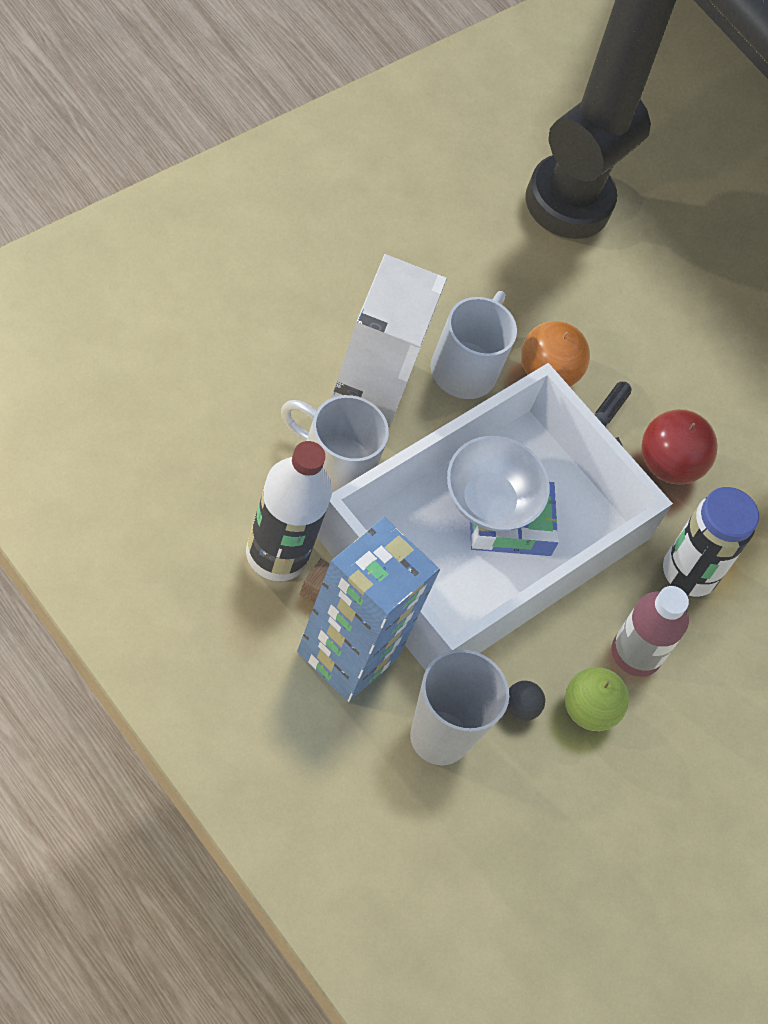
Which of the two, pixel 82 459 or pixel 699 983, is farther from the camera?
pixel 82 459

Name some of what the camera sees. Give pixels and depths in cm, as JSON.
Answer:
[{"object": "ball", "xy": [525, 700], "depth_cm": 208.6}]

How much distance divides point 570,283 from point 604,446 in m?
0.260

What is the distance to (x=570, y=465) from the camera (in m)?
2.272

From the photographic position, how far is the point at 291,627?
211.7cm

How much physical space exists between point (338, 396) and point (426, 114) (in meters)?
0.468

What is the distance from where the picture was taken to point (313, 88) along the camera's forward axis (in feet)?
11.679

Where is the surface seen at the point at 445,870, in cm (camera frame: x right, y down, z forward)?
(5.8, 33.9, 202.4)

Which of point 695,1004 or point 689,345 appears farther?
point 689,345

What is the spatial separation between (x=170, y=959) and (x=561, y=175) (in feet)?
3.767

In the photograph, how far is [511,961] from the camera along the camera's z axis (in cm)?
199.3

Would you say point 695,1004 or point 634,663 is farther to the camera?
point 634,663

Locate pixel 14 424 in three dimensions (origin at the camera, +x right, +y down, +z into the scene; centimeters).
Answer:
(-37.4, -8.9, 216.6)

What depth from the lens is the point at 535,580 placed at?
7.200 ft

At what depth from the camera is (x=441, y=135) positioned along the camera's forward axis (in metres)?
2.461

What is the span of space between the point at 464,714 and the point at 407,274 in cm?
44.4

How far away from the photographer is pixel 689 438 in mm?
2233

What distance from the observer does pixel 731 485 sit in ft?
7.558
